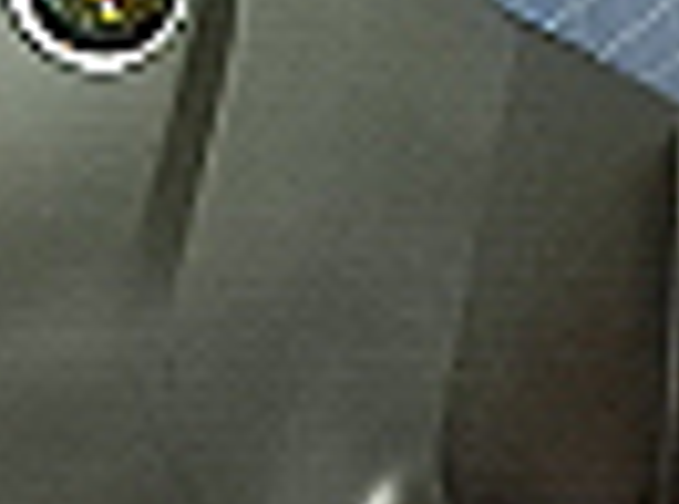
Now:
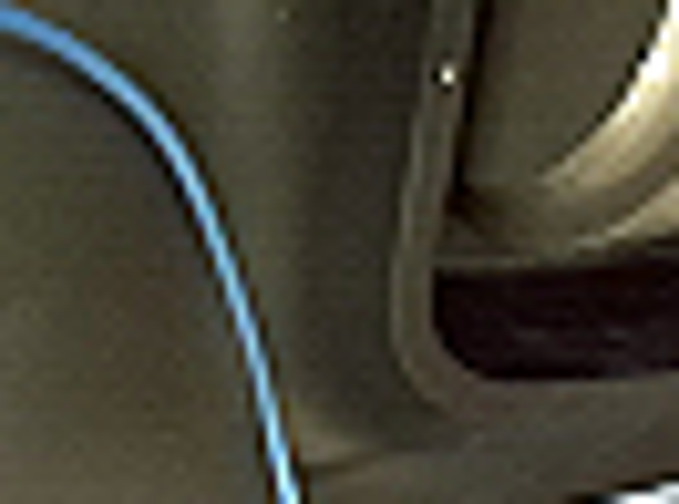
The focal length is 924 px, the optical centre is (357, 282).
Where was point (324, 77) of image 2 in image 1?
out of view
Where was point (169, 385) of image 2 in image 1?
out of view
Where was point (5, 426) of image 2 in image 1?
out of view
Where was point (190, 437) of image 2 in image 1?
out of view
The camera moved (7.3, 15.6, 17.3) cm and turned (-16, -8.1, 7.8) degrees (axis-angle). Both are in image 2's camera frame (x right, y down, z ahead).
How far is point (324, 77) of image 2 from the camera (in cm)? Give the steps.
Match in image 1: out of view, so can't triangulate
Estimated depth ≈ 19.8 cm
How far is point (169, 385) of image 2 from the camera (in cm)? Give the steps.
Match in image 1: out of view, so can't triangulate
Estimated depth ≈ 20.9 cm
